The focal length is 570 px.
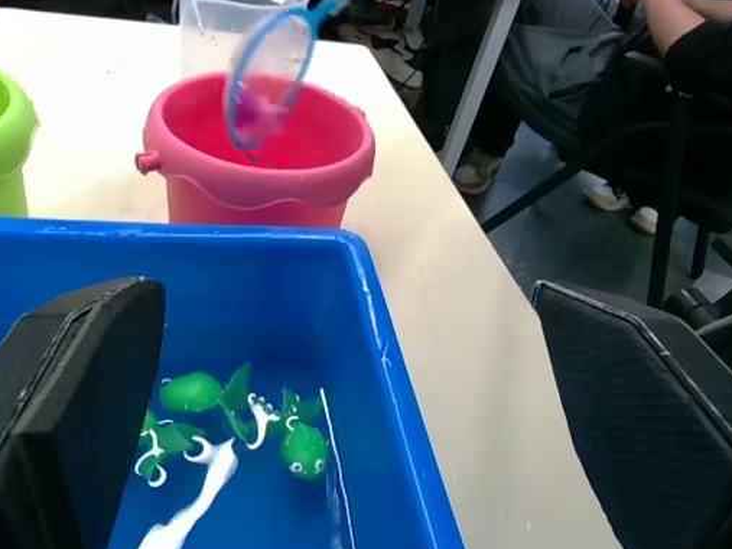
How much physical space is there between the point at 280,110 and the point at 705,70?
919 millimetres

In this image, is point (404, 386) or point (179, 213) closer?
point (404, 386)

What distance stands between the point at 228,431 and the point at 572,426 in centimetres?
16.8

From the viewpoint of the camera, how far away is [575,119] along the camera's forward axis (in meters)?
1.158

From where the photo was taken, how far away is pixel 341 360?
0.224 meters

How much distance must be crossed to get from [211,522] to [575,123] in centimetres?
114.3

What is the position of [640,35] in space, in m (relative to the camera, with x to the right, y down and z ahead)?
(0.497, -0.435, 1.039)

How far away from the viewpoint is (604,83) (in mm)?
1087

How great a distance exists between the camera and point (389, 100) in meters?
0.582

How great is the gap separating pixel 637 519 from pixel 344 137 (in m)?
0.269

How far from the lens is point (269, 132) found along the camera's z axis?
1.028ft

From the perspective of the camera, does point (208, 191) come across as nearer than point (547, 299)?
No

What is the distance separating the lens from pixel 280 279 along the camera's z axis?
228mm

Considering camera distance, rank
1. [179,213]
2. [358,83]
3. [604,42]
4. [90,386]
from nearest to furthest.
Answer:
[90,386], [179,213], [358,83], [604,42]

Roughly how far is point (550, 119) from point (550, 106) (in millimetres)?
27

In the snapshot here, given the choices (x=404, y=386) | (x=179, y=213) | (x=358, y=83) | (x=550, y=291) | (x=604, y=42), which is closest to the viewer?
(x=550, y=291)

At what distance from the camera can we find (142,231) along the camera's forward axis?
20.6 centimetres

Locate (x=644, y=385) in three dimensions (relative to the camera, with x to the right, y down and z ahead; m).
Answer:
(0.034, 0.013, 0.071)

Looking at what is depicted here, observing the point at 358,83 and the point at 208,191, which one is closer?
the point at 208,191

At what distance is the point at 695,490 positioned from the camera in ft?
0.209

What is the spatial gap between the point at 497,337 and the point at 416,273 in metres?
0.065

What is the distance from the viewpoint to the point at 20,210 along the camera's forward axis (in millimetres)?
256

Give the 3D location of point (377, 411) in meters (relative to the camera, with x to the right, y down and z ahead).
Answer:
(0.003, 0.044, 0.185)
